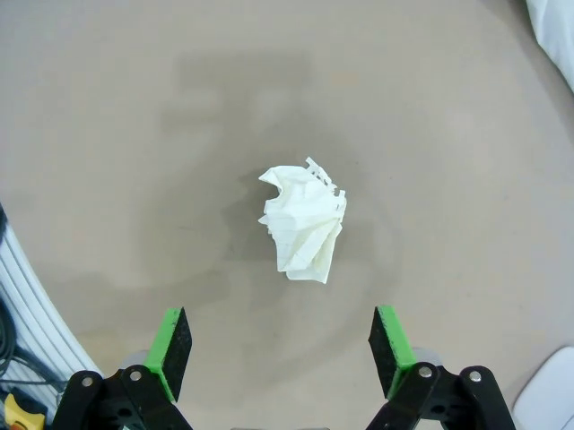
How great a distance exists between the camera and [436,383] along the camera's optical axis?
0.287ft

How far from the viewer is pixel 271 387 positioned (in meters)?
0.249

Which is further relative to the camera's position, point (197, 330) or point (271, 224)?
point (197, 330)

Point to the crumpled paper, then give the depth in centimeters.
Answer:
(304, 231), 17.2 centimeters

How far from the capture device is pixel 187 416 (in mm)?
251

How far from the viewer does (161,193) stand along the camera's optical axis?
19.4 centimetres

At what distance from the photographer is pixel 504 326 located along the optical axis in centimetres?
26.8

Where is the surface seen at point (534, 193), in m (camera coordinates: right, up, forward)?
(0.219, 0.025, 0.228)

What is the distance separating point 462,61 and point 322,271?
0.179m

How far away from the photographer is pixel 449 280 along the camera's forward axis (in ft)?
0.785

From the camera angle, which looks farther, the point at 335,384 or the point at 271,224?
the point at 335,384

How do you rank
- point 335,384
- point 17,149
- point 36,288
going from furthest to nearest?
point 36,288, point 335,384, point 17,149

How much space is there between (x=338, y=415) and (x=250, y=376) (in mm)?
101

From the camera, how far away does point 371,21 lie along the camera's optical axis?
0.177 metres

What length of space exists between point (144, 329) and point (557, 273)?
15.82 inches

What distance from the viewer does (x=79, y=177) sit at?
18.4 cm

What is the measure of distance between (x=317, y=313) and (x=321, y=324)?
10 mm

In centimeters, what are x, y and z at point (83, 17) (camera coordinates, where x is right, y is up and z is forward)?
(-13.3, 13.5, 15.3)
